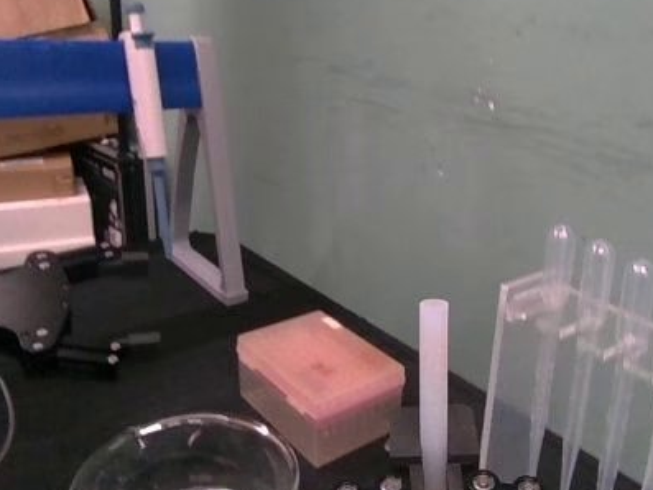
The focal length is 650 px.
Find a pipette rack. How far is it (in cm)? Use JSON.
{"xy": [540, 321], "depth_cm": 31.8}
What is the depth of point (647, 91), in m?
0.686
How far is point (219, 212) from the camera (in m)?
0.696
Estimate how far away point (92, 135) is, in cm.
182.7
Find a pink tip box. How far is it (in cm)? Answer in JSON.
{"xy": [324, 387], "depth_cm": 46.5}
